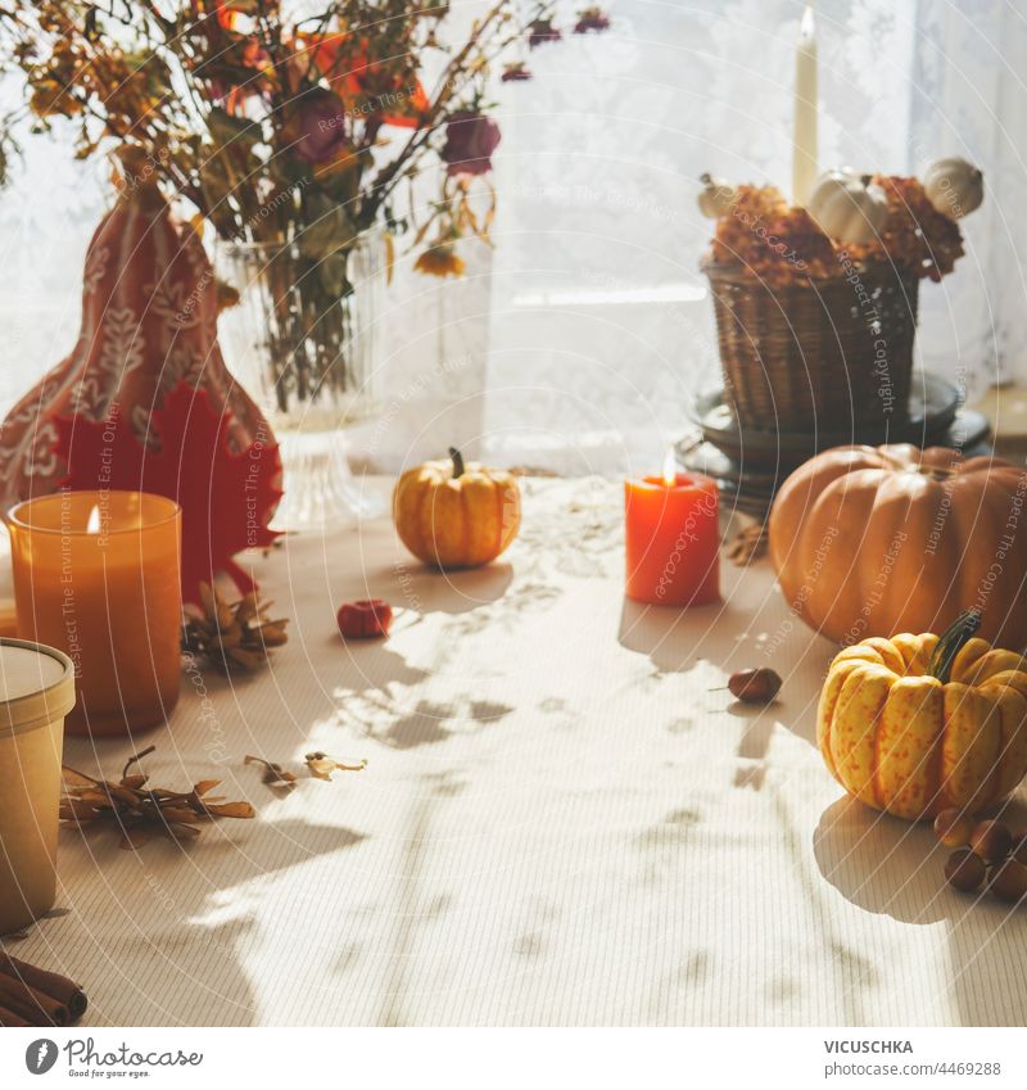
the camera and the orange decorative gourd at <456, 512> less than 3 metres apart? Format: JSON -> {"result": true}
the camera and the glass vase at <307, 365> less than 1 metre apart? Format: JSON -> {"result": false}
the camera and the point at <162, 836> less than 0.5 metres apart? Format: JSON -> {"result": false}
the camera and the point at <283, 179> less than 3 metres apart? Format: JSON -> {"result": true}
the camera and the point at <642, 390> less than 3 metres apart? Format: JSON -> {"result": true}
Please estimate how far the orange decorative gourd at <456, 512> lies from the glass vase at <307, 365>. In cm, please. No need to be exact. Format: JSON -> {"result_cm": 17}
